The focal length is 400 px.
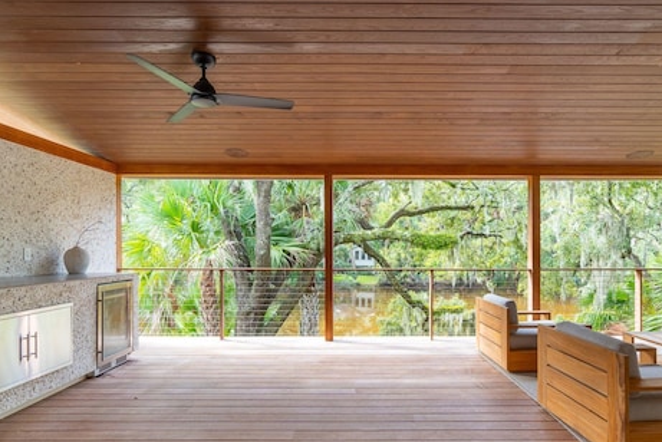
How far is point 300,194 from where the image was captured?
7.25m

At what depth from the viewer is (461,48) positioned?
2911mm

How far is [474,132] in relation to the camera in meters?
4.14

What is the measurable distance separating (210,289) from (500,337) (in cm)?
443

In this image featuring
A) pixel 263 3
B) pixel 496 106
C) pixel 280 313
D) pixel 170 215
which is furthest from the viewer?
pixel 280 313

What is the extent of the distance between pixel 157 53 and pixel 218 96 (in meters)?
0.68

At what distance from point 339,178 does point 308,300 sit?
9.02ft

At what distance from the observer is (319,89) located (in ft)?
11.6

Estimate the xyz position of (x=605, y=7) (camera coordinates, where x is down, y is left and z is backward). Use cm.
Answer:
(-131, -169, -244)

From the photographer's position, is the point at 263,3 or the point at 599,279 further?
the point at 599,279

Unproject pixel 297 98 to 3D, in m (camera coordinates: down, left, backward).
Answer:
(-1.08, 0.28, -3.67)

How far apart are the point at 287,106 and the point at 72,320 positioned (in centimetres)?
250

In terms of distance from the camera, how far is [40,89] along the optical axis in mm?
3669

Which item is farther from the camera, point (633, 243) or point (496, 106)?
point (633, 243)

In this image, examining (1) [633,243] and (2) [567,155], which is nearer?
(2) [567,155]

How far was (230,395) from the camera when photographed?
3.11m

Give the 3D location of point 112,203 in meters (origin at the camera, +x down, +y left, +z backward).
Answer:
(-0.20, 2.66, -5.11)

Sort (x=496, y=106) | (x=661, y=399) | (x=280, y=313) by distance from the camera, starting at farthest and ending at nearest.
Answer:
1. (x=280, y=313)
2. (x=496, y=106)
3. (x=661, y=399)

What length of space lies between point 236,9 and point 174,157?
278cm

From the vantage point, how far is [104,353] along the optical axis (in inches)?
146

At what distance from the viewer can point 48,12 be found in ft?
8.98

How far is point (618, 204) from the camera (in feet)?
23.3

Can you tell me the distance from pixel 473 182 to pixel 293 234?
3.50 m
